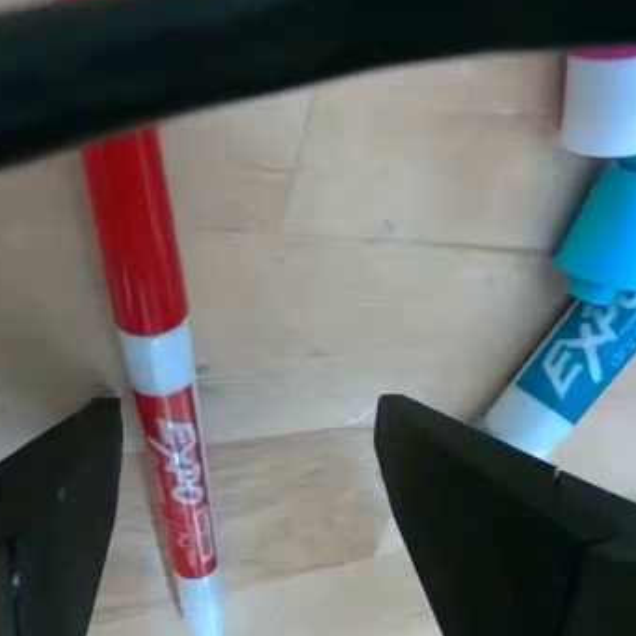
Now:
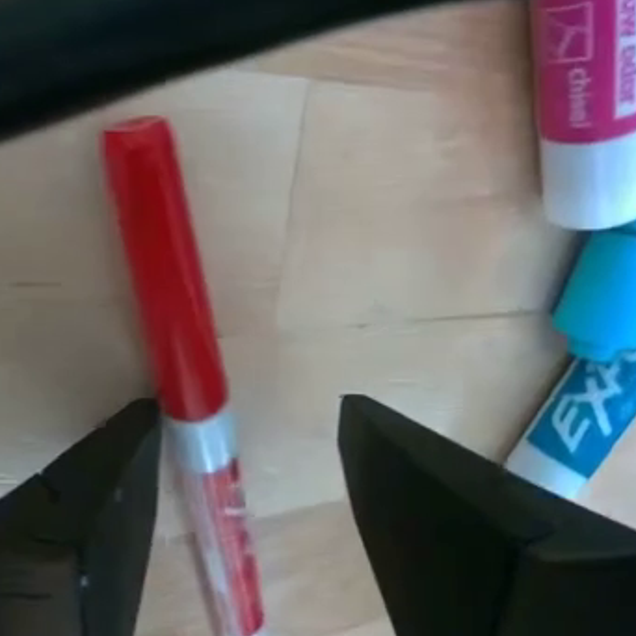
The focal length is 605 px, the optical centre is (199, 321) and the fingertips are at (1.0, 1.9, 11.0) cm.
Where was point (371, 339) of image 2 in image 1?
[374, 256]
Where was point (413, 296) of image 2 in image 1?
[421, 215]
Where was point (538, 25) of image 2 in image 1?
out of view
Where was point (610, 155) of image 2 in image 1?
out of view
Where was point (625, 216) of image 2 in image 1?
out of view
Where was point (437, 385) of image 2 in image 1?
[435, 319]
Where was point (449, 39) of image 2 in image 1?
out of view
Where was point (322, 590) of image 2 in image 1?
[303, 524]
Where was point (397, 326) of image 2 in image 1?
[401, 246]
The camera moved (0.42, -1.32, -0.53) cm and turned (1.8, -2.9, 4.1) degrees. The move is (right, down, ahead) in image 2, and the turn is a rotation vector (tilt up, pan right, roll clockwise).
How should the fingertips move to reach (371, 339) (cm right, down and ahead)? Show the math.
Match in image 1: (374, 256)
Lens distortion: small
Without the rotation = (374, 256) rotated by (-1.8, 2.9, -4.1) degrees = (403, 261)
Disparity in y = 261 - 339 = -78 px
Pixels from centre = 261 - 321 = -60 px
Depth = (focal length * move down - pixels from centre * move ahead) / disparity = (605 * (-1.32) - (-60) * (-0.53)) / (-78) = (-798.6 - 31.8) / (-78) = -830.4 / (-78) = 10.6 cm
Right of the camera = (x - centre x) * depth / focal length = (371 - 199) * 10.6 / 605 = 3.0 cm
Down from the camera = (y - centre y) * depth / focal length = (339 - 321) * 10.6 / 605 = 0.3 cm
From the fingertips = (right, down, depth) - fingertips = (3.0, 0.3, 10.6) - (1.0, 1.9, 11.0) = (2.0, -1.6, -0.4) cm
If I closed now, would that point be between the fingertips? maybe
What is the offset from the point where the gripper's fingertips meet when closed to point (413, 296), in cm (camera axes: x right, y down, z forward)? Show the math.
Match in image 1: (421, 215)
Lens distortion: small
Without the rotation = (421, 215) rotated by (-1.8, 2.9, -4.1) degrees = (447, 216)
Disparity in y = 216 - 296 = -80 px
Pixels from centre = 216 - 321 = -105 px
Depth = (focal length * move down - pixels from centre * move ahead) / disparity = (605 * (-1.32) - (-105) * (-0.53)) / (-80) = (-798.6 - 55.65) / (-80) = -854.25 / (-80) = 10.7 cm
Right of the camera = (x - centre x) * depth / focal length = (413 - 199) * 10.7 / 605 = 3.8 cm
Down from the camera = (y - centre y) * depth / focal length = (296 - 321) * 10.7 / 605 = -0.4 cm
From the fingertips = (right, down, depth) - fingertips = (3.8, -0.4, 10.7) - (1.0, 1.9, 11.0) = (2.8, -2.3, -0.3) cm
If I closed now, would that point be between the fingertips? no
